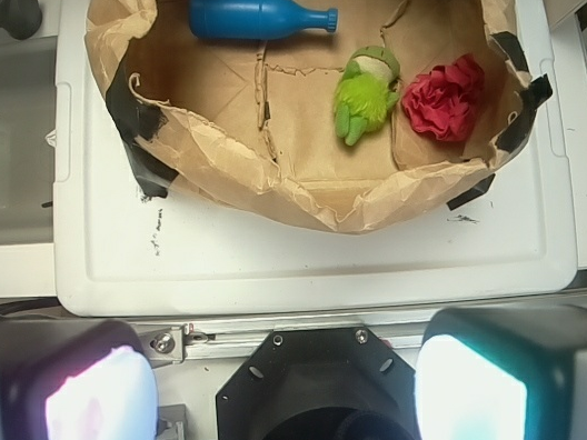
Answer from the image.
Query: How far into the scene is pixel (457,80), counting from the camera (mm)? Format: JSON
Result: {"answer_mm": 246}
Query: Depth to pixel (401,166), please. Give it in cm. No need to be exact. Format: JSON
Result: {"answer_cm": 28}
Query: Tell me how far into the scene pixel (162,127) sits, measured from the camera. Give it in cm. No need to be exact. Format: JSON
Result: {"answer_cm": 17}
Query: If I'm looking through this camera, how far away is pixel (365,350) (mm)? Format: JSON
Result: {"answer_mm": 264}
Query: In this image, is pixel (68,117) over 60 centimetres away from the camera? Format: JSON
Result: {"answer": false}
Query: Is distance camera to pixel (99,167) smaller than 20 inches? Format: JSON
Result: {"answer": true}
